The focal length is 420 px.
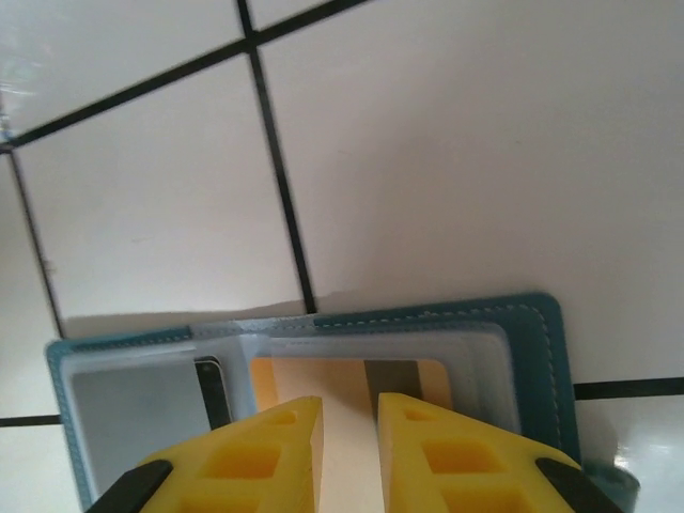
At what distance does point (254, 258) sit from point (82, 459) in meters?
0.106

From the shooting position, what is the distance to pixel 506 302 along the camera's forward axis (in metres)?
0.097

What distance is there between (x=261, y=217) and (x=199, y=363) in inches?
1.90

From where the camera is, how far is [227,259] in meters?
0.121

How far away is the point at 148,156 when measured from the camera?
0.411 feet

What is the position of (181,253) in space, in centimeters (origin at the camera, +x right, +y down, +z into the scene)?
(-4.8, -0.2, 12.7)

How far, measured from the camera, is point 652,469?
9.2cm

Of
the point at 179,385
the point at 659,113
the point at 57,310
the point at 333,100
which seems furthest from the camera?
the point at 57,310

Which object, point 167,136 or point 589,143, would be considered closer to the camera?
point 589,143

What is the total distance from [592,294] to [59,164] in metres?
0.160

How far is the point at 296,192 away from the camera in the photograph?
0.111m

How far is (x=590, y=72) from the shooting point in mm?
85

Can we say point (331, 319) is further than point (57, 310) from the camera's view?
No

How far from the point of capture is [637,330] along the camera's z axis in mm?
89

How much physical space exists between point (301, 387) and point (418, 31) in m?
0.093

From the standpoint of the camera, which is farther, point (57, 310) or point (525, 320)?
point (57, 310)

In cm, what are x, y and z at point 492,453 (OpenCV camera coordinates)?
(2.4, 3.1, 6.7)

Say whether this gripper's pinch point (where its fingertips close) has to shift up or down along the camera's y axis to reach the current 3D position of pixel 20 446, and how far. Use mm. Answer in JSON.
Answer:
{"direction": "down", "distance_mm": 40}

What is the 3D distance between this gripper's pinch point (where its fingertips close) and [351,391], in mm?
16

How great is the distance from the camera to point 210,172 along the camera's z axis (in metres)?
0.119

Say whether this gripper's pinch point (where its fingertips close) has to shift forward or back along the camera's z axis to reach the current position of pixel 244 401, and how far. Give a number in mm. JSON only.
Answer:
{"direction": "forward", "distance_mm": 27}

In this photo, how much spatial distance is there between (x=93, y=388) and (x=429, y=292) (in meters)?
0.120

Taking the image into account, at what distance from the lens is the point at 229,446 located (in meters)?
0.070

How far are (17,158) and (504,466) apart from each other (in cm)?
17.2

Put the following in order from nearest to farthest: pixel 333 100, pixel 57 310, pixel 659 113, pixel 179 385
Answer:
pixel 659 113, pixel 333 100, pixel 179 385, pixel 57 310

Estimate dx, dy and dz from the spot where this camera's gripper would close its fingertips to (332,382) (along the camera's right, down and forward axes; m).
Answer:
(-0.004, -0.003, 0.018)

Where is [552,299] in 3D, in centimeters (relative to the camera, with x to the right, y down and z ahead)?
(4.7, 0.9, 9.4)
